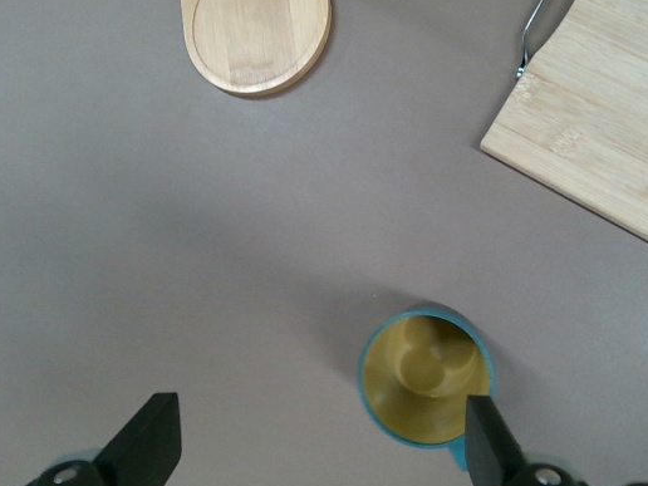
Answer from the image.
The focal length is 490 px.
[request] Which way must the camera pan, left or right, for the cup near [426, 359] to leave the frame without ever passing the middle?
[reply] left
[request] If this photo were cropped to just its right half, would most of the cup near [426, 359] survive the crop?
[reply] yes
